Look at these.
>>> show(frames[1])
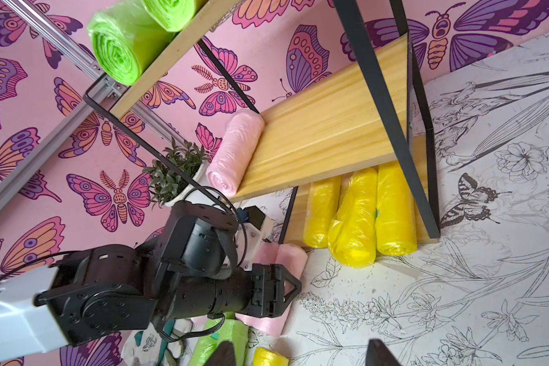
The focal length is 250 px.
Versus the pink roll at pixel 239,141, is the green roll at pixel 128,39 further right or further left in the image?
Left

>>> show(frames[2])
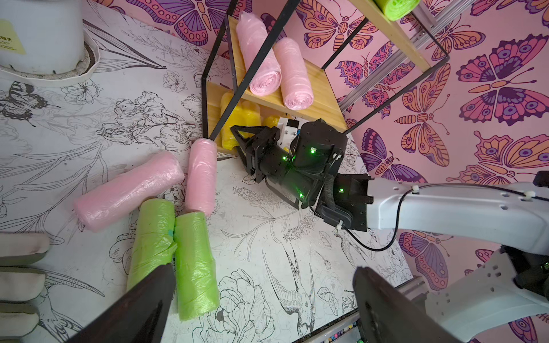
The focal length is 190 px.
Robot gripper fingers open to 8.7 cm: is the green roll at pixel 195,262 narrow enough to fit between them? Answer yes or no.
Yes

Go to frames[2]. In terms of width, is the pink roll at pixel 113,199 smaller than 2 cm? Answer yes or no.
No

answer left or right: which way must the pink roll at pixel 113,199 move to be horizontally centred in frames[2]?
Right

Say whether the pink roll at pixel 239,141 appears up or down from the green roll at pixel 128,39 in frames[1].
Down

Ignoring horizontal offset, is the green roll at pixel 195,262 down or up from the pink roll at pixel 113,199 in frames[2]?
Down

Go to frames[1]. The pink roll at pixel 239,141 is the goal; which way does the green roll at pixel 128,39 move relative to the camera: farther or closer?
Farther

